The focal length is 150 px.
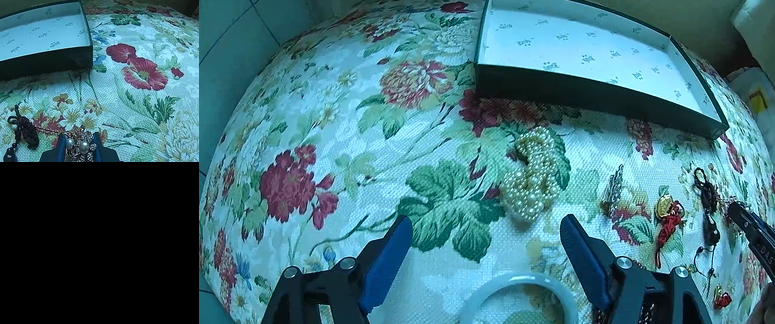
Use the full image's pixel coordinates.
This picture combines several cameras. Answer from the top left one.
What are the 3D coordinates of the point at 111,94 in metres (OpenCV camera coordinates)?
(0.013, 0.015, 0.167)

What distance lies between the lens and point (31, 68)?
17.7 centimetres

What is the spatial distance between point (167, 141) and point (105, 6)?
414 millimetres

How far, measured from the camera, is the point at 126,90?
0.171 metres

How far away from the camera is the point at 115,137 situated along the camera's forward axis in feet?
0.435

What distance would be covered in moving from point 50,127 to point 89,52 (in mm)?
97

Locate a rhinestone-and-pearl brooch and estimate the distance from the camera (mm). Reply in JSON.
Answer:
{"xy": [82, 156], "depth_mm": 102}

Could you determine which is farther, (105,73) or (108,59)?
(108,59)

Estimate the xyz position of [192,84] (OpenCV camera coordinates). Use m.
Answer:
(0.135, 0.000, 0.182)

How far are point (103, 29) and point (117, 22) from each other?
4.4 centimetres

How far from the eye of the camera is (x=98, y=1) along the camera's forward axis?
45.4 centimetres

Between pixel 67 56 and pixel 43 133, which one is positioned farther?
pixel 67 56

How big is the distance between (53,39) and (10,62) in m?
0.101

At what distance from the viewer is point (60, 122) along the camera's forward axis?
14.2 cm

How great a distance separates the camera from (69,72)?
7.50 inches

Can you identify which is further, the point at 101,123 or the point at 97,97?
the point at 97,97

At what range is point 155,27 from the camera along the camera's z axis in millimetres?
291

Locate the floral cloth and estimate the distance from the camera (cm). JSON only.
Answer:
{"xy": [161, 109], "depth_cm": 15.4}

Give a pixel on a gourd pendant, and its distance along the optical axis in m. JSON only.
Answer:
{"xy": [22, 133], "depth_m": 0.121}
